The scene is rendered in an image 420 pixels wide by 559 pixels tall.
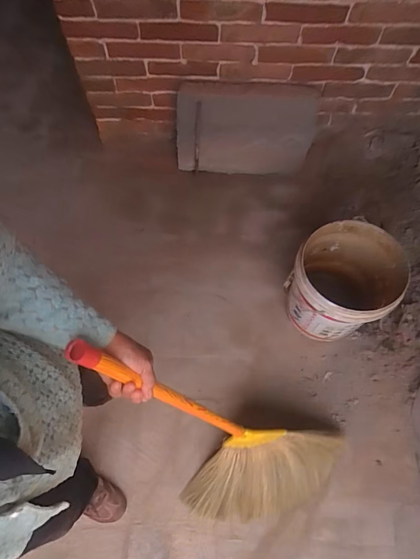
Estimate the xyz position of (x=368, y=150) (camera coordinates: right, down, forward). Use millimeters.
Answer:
(517, -421, 1213)

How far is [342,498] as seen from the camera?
1.015m

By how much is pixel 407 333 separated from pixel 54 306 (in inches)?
41.06

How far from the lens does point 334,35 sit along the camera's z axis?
91.8 cm

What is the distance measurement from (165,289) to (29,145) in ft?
2.874

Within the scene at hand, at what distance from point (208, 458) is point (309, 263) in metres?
0.668

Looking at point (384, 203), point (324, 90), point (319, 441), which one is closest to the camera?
point (319, 441)

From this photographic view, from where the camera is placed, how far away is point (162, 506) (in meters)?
1.000

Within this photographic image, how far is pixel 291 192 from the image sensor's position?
51.37 inches

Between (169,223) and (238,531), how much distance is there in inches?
38.98

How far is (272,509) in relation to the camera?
0.995 metres

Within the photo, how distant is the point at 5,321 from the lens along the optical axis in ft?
1.360

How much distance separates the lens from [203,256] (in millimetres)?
1282

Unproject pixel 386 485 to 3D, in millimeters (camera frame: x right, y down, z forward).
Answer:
(496, 583, 1017)

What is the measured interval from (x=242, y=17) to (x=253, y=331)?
0.859m

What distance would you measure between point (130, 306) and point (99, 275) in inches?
6.35

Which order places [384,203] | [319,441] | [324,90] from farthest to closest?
[384,203] > [324,90] > [319,441]

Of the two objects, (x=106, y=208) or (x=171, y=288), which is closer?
(x=171, y=288)

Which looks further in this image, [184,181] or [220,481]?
[184,181]

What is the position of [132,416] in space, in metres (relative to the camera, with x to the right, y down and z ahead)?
(-0.239, 0.419, 1.086)

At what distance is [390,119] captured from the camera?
1164 millimetres

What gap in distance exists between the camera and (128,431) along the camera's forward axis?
42.19 inches
